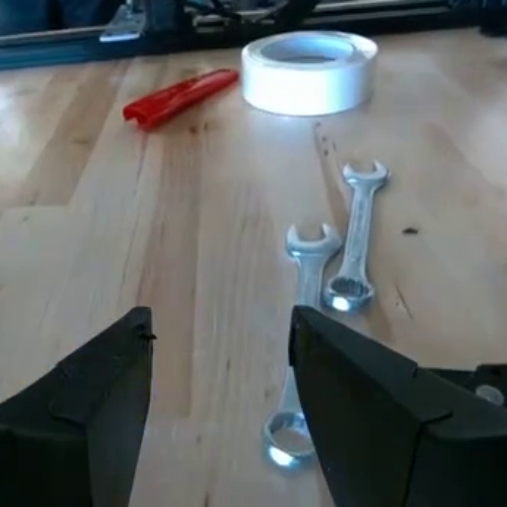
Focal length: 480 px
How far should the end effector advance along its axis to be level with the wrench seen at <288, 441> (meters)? 0.040
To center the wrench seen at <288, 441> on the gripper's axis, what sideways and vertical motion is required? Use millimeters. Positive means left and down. [-27, 69]
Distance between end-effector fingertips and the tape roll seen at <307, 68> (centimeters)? 32.0
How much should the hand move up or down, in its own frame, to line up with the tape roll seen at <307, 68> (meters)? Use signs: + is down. -0.060
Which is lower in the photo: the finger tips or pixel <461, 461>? pixel <461, 461>
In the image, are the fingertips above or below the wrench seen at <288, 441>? above
